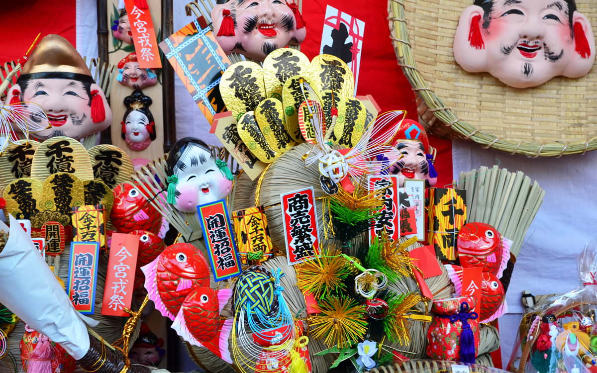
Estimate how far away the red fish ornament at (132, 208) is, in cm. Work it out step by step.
Opposite edges: (129, 181), (129, 233)
Actual size ~ 13.2 cm
Size in the image = 233 - 181 = 52 px
Focal length ~ 610 px
Depth = focal length * actual size / size in the image = 610 * 13.2 / 52 = 154.8 cm
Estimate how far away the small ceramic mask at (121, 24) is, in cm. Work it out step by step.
Opposite edges: (121, 10), (129, 44)
Actual size ~ 11.3 cm
Size in the image = sqrt((129 - 121)**2 + (44 - 10)**2) = 35 px
Depth = focal length * actual size / size in the image = 610 * 11.3 / 35 = 196.9 cm
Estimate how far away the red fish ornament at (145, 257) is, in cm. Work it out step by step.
Opposite edges: (133, 230), (137, 288)
Actual size ~ 14.7 cm
Size in the image = sqrt((137 - 133)**2 + (288 - 230)**2) = 58 px
Depth = focal length * actual size / size in the image = 610 * 14.7 / 58 = 154.6 cm
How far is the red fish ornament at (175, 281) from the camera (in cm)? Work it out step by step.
Opposite edges: (149, 299), (203, 255)
Actual size ~ 15.9 cm
Size in the image = sqrt((203 - 149)**2 + (299 - 255)**2) = 70 px
Depth = focal length * actual size / size in the image = 610 * 15.9 / 70 = 138.6 cm
